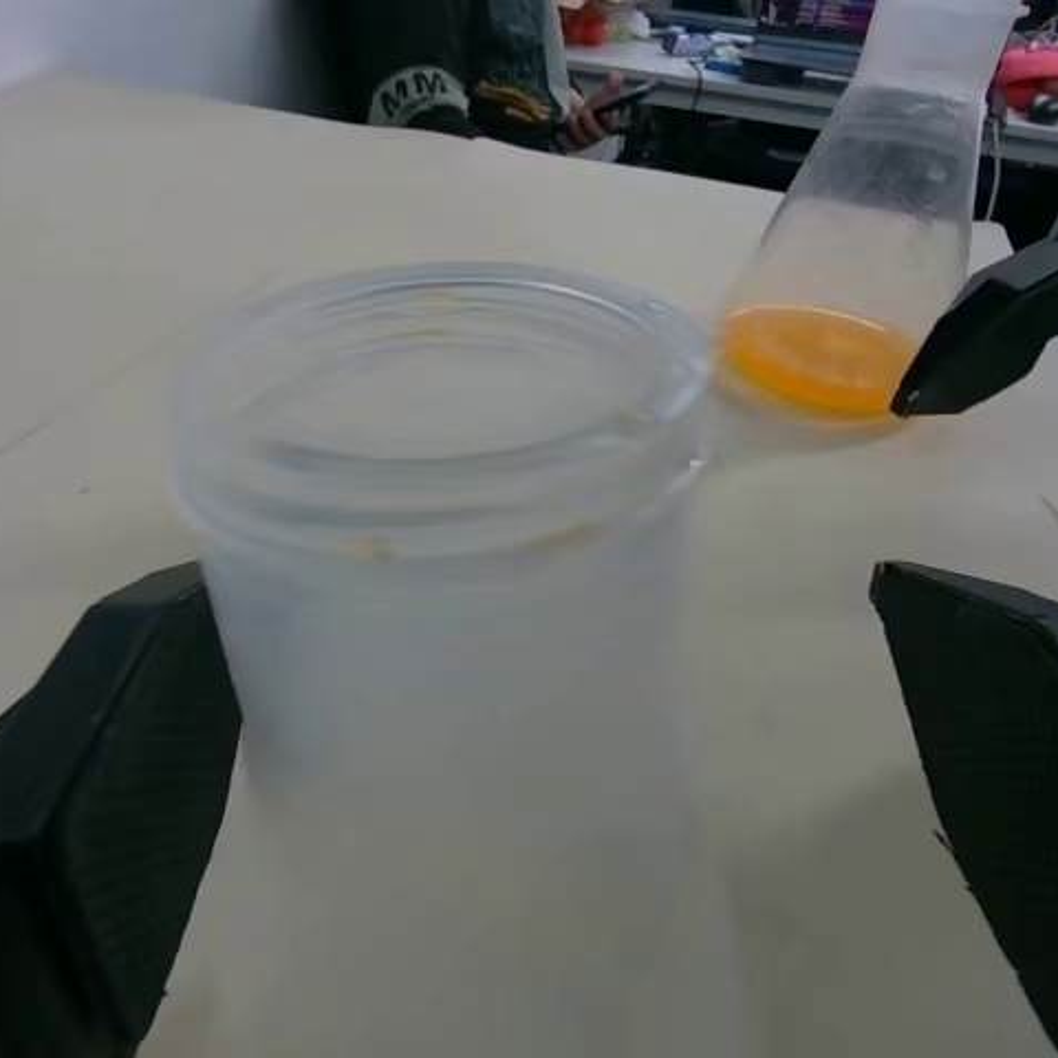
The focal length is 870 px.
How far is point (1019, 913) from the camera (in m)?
0.072
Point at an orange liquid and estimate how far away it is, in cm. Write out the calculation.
Location: (821, 360)
Opposite edges: (800, 409), (828, 310)
Size in the image = √((828 − 800)² + (409 − 310)²) = 103 px
True size ≈ 4.0 cm
Distance = focal length × true size / size in the image = 870 × 4.0 / 103 = 33.8 cm
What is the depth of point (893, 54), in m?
0.296
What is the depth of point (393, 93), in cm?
92.8
